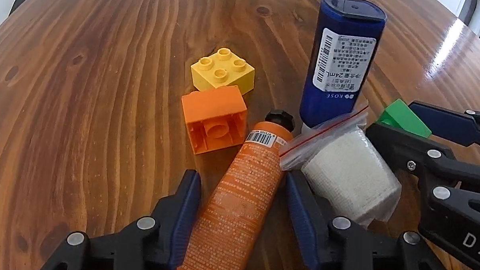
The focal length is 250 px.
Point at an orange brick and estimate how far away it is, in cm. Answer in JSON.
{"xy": [215, 114], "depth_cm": 12.3}
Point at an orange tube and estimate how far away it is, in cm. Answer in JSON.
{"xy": [228, 226], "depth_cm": 9.5}
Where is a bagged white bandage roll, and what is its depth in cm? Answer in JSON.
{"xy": [348, 171], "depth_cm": 9.9}
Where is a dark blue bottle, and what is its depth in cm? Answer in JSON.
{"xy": [350, 27], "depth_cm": 8.6}
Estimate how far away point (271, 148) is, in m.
0.117
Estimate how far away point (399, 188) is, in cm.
9.0
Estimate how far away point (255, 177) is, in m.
0.109
